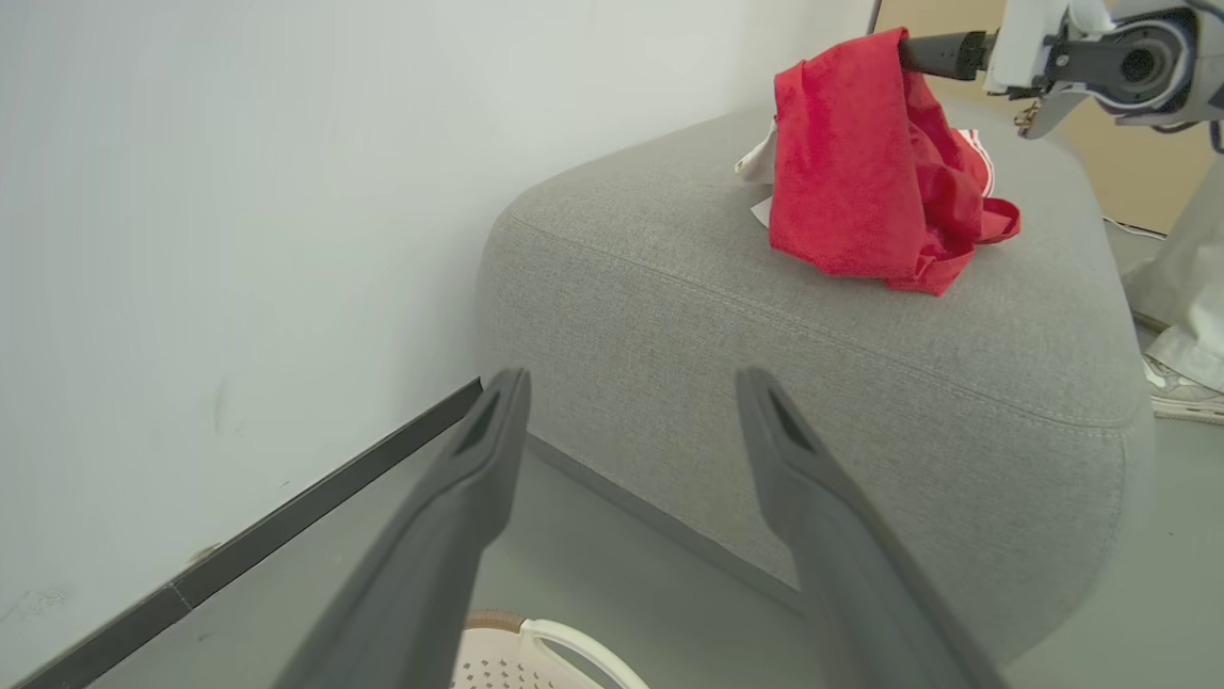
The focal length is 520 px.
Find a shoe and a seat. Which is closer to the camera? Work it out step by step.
Shoe: at (1182, 400), depth ≈ 74.5 cm
Seat: at (816, 368), depth ≈ 34.2 cm
Depths: 34.2 < 74.5
Answer: seat
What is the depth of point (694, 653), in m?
0.469
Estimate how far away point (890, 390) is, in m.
0.324
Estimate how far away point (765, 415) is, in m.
0.093
